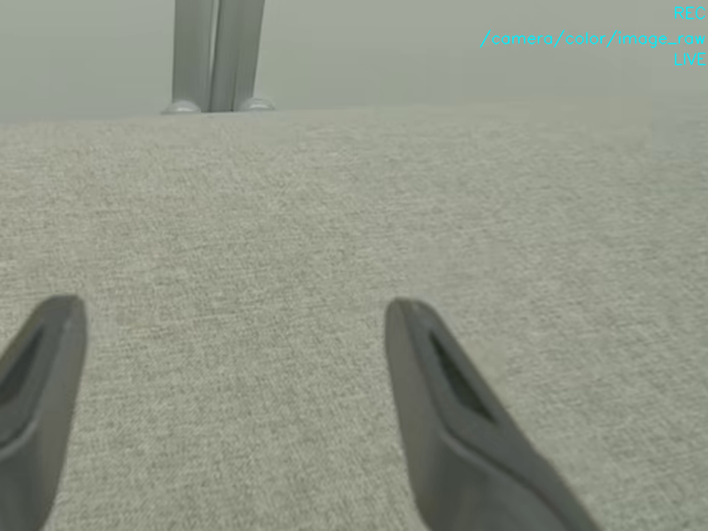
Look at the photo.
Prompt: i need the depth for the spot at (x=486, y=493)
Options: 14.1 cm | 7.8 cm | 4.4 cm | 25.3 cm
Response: 7.8 cm

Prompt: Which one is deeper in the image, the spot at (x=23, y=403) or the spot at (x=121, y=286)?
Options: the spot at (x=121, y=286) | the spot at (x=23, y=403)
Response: the spot at (x=121, y=286)

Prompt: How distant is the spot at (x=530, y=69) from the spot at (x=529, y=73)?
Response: 0.5 cm.

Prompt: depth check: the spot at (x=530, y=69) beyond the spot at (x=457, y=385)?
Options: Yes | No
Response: Yes

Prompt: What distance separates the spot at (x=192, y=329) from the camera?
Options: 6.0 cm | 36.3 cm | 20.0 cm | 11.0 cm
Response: 20.0 cm

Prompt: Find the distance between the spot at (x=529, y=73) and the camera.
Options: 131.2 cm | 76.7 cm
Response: 76.7 cm

